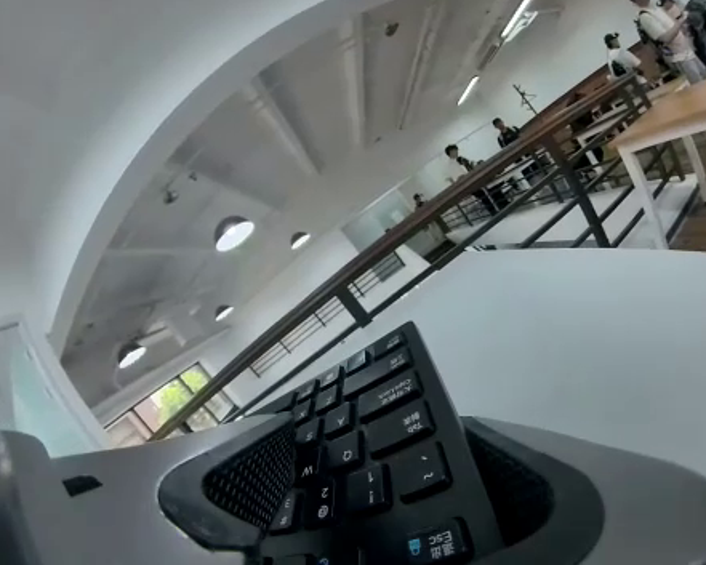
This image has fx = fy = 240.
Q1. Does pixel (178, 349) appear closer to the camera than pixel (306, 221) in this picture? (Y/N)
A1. Y

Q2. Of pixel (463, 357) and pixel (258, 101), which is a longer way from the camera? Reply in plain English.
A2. Comparing pixel (258, 101) and pixel (463, 357), the more distant object is pixel (258, 101).

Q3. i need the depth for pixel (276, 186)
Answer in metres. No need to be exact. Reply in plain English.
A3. The estimated depth of pixel (276, 186) from the camera is 5.4 meters.

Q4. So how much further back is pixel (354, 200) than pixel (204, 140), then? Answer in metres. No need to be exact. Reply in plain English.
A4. From the camera, pixel (354, 200) is more distant than pixel (204, 140) by 3.6 meters.

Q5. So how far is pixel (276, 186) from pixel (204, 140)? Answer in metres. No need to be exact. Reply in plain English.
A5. A string stretched from pixel (276, 186) to pixel (204, 140) would measure 2.5 meters.

